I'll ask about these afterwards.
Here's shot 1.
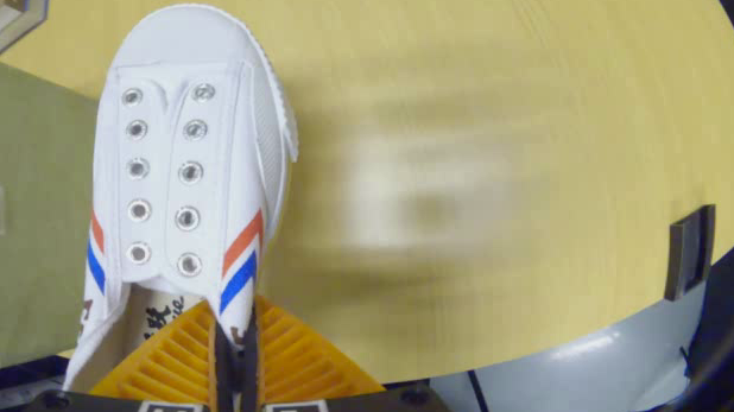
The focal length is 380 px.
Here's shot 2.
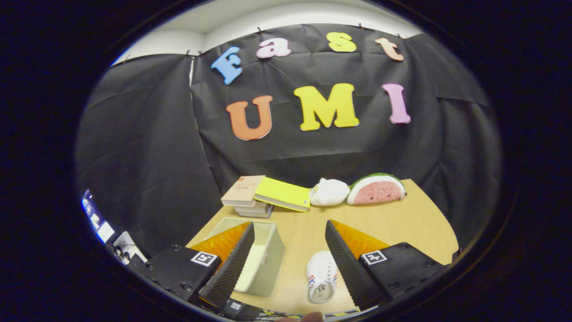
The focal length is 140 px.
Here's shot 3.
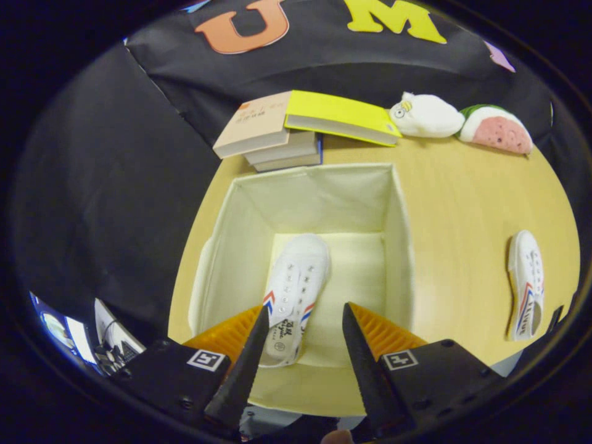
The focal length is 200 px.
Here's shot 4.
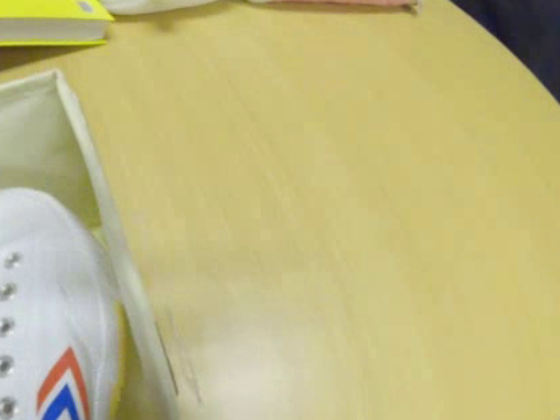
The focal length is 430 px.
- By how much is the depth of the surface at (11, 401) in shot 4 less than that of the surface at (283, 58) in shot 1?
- 15.9 cm
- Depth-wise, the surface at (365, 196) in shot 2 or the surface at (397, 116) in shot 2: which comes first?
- the surface at (365, 196) in shot 2
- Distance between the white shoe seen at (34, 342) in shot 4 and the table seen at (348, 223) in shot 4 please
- 25.8 cm
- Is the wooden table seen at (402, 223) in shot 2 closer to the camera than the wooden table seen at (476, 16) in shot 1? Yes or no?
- no
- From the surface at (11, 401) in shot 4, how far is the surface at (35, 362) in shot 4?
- 2.0 cm
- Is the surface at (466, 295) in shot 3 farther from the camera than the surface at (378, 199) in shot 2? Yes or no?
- no
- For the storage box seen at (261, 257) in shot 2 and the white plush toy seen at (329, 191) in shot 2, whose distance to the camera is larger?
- the white plush toy
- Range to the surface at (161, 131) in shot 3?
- 56.6 cm
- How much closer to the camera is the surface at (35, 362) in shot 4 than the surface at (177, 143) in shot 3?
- 52.4 cm
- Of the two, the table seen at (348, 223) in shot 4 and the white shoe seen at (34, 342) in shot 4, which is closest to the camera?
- the white shoe
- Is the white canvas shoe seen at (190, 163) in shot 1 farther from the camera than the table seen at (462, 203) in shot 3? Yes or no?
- no
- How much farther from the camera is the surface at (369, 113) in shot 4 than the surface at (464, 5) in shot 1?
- 17.5 cm
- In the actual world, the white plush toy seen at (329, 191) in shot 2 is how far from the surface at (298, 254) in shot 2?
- 32.1 cm
